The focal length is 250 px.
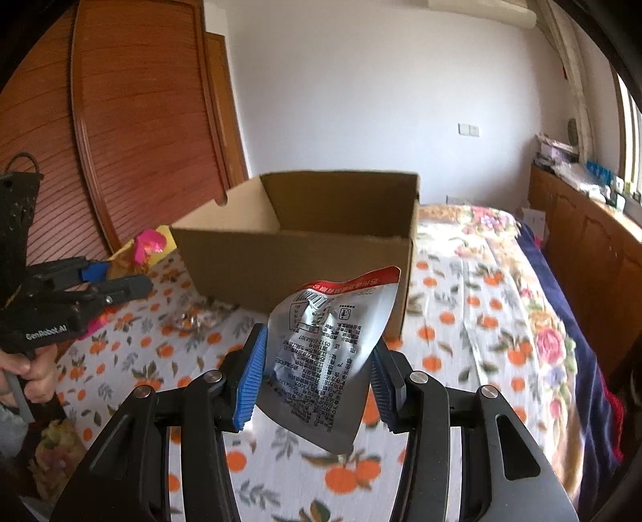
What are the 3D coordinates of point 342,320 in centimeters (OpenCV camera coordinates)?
(1.1, 2.2, 9.9)

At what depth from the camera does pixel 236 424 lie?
6.2 cm

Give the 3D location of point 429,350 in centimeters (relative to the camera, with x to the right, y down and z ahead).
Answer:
(12.0, 8.9, 22.8)

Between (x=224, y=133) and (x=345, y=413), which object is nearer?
(x=345, y=413)

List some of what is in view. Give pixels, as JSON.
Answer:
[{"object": "red top band", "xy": [356, 282]}]

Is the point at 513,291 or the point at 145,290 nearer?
the point at 145,290

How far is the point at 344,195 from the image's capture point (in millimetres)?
414

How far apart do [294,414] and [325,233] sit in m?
0.402

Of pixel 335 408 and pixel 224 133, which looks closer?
pixel 335 408

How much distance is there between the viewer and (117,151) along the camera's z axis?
1.946ft

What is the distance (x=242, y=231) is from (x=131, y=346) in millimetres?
252

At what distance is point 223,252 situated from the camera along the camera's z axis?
10.48 inches

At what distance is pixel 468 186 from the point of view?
1.633 meters

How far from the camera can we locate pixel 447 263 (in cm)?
34.6

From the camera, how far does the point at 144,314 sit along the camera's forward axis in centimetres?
33.2

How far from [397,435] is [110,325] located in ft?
1.491

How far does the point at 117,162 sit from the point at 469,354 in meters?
1.052

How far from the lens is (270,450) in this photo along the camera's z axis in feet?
0.538
